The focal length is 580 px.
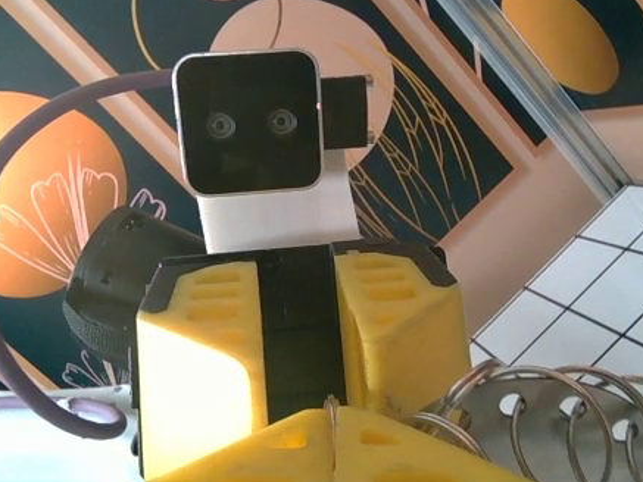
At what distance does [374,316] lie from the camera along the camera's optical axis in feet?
0.366

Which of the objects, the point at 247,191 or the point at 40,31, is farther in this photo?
the point at 40,31

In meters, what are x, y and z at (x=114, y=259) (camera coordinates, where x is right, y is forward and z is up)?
(-0.087, 0.245, -0.008)

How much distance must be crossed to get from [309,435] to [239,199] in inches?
4.36

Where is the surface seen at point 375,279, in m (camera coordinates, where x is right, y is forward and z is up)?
(0.013, 0.137, -0.009)

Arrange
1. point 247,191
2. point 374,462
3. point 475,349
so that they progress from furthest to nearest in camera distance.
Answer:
point 475,349
point 247,191
point 374,462

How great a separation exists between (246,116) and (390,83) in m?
0.643

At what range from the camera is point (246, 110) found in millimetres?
173

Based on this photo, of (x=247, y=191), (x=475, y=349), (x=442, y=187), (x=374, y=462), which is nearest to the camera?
(x=374, y=462)

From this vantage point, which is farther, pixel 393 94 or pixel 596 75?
pixel 393 94

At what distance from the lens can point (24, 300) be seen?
2.448 ft

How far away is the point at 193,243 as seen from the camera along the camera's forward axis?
0.265 meters

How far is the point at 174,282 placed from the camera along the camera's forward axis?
0.143 meters

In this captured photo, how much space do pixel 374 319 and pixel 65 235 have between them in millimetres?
716

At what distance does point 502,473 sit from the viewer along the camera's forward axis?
0.229 ft

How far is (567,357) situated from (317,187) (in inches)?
21.04

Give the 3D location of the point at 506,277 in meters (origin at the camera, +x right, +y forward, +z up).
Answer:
(0.271, 0.851, -0.052)

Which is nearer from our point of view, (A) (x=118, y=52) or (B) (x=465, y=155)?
(A) (x=118, y=52)

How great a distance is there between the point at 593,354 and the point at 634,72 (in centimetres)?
31.3

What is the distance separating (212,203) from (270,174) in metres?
0.020

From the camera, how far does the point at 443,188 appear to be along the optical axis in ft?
2.676

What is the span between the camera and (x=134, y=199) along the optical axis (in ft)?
2.457

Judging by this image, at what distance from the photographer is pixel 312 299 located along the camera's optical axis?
0.174 meters
